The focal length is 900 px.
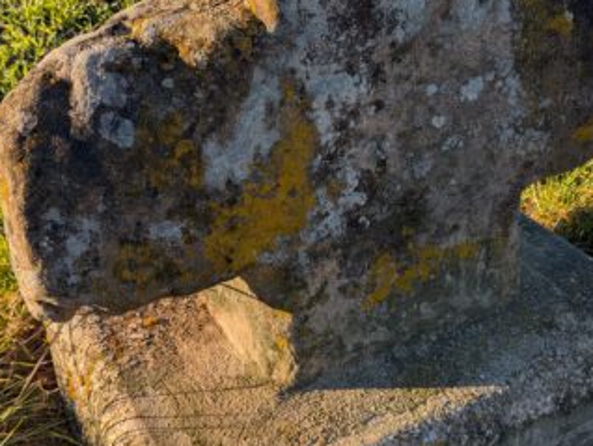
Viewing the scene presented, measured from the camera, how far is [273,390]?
2.15m

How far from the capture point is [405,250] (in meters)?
2.08

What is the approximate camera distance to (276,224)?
1.82 meters

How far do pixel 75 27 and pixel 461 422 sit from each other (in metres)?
3.70

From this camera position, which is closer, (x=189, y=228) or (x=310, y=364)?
(x=189, y=228)

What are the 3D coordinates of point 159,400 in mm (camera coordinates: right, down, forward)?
(-316, 408, 2178)

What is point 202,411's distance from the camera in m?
2.13

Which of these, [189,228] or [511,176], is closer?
[189,228]

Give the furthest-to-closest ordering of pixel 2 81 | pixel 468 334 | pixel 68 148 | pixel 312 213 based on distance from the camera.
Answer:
pixel 2 81, pixel 468 334, pixel 312 213, pixel 68 148

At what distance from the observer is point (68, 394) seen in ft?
8.03

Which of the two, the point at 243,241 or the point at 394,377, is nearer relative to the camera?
the point at 243,241

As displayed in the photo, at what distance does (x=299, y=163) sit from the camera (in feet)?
5.89

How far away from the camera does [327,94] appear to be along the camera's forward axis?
5.77ft

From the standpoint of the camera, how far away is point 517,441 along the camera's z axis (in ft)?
6.94

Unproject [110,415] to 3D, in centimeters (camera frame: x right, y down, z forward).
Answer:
(-43, 44, 217)

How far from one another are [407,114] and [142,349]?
3.05 feet

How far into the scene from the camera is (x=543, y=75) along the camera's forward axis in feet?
6.46

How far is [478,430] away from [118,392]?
0.84 m

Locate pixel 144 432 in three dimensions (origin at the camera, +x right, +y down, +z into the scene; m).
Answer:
(-0.34, 0.46, 2.09)

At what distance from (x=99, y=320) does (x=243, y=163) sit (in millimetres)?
890

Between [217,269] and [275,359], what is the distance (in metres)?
0.41

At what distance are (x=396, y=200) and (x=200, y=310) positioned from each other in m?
0.71

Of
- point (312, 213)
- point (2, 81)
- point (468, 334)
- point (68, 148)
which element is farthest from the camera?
point (2, 81)
